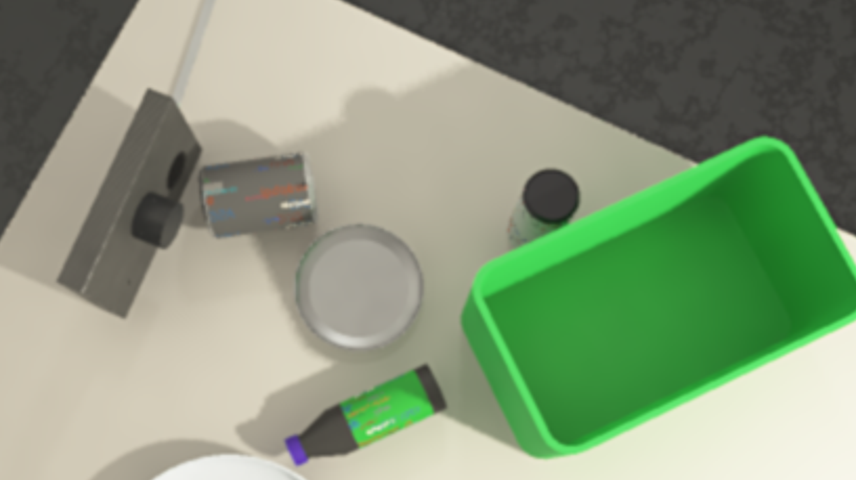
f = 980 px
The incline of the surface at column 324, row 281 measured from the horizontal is 0 degrees.
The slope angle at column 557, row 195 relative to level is 0 degrees.
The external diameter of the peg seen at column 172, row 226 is 1.9 inches.
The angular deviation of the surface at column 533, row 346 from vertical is 90 degrees.
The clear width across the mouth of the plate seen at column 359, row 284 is 5.2 inches.
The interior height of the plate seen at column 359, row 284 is 0.3 inches.
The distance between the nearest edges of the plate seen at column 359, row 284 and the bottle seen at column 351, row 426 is 1.5 inches.
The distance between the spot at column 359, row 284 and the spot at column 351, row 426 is 6.2 inches.
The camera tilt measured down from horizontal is 76 degrees.
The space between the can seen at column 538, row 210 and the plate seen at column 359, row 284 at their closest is 3.8 inches.
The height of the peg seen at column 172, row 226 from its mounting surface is 1.2 inches.
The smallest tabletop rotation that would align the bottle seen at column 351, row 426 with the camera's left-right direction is 25 degrees.
